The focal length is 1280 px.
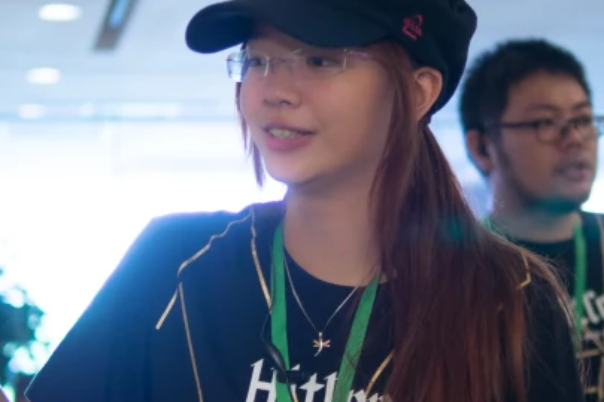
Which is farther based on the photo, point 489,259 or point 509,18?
point 509,18

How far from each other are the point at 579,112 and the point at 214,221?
3.91ft

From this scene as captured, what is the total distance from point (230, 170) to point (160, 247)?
10188mm

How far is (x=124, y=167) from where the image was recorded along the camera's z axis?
11305 millimetres

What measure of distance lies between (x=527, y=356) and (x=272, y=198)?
392 mm

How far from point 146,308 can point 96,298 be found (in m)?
0.06

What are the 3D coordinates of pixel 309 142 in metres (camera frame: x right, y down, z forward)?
(0.01, -0.06, 1.39)

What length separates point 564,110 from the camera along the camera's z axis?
2.51 metres

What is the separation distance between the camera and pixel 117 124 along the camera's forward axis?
11.3 metres

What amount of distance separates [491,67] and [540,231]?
1.48ft

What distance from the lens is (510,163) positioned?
2514mm

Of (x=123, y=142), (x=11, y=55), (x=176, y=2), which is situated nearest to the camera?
(x=176, y=2)

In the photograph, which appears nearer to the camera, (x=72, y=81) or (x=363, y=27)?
(x=363, y=27)

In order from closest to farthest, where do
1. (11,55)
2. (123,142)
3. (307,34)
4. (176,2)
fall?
(307,34), (176,2), (11,55), (123,142)

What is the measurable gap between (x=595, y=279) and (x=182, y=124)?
9333 millimetres

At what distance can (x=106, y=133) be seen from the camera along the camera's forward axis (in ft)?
37.0

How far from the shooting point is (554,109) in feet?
8.24

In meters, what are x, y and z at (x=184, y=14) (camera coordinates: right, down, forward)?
(-0.68, -1.08, 7.41)

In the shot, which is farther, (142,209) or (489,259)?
(142,209)

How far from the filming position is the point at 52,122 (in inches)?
444

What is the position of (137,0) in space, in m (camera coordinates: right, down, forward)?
(-0.91, -1.11, 7.13)

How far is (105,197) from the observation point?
37.0 ft

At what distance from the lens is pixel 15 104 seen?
10.6 meters
